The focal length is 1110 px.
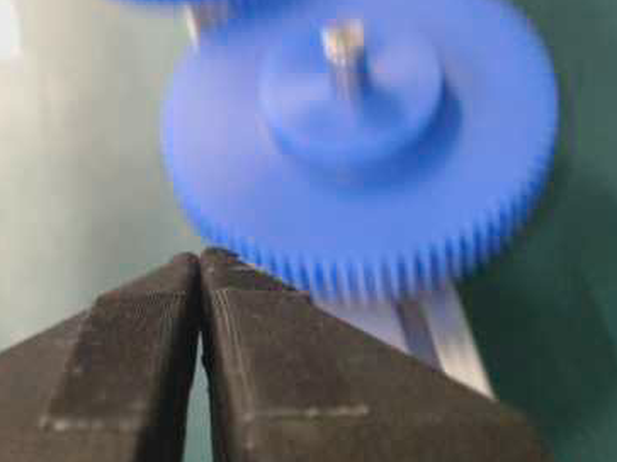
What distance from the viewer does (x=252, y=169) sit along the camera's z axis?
32.9cm

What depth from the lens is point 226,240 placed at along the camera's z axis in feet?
1.042

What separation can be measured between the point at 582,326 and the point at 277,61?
122mm

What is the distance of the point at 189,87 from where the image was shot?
1.145ft

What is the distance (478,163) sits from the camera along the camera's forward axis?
0.319 metres

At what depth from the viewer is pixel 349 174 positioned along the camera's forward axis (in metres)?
0.322

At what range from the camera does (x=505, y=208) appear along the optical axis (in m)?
0.310

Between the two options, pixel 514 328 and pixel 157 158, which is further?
pixel 157 158

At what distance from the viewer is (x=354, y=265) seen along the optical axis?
307mm

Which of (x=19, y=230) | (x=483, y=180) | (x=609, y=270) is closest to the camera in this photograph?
(x=483, y=180)

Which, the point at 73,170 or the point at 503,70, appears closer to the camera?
the point at 503,70

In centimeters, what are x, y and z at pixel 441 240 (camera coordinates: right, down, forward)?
(3.6, 0.3, 30.7)

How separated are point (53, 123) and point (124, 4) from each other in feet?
0.207

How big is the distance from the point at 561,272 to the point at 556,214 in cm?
2.2

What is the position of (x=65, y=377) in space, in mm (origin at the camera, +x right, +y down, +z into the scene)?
(-21, 13, 95)

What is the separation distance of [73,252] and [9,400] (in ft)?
0.972

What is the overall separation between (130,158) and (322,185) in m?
0.104

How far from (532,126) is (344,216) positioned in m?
0.060

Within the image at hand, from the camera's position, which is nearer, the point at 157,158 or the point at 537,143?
the point at 537,143

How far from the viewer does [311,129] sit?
0.322m

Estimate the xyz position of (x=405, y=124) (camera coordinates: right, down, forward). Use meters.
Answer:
(0.027, -0.030, 0.318)

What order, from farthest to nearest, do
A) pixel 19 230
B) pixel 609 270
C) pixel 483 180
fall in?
pixel 19 230, pixel 609 270, pixel 483 180

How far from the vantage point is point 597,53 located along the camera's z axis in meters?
0.396
